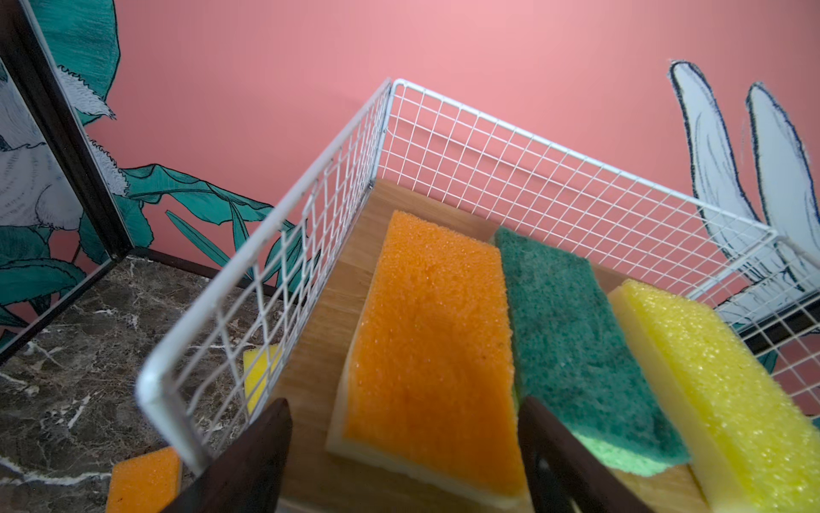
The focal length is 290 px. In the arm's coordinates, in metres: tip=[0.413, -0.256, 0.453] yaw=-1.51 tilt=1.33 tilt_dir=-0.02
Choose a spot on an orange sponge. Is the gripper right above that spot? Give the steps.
Orange sponge: at (434, 355)
Going straight down, the gripper lands at: (403, 411)
Offset right in the image ≈ 0.012 m
Offset up in the image ≈ 0.020 m
Image right, in the arm's axes = (cos(yaw), sin(yaw)) = (cos(-1.51), sin(-1.51)) = (0.061, -0.998)
Image up, in the arm's axes = (-sin(yaw), cos(yaw)) = (0.998, 0.061)
Move = offset right · image right + offset up · image up = 0.012 · (0.061, -0.998) + 0.020 · (0.998, 0.061) = (0.021, -0.011) m
New position = tip + move = (0.413, -0.256) + (0.021, -0.011) = (0.434, -0.267) m
Distance to move = √(0.021² + (-0.011)²) = 0.024 m
Lined up (within 0.02 m)? 0.024 ≥ 0.02, so no
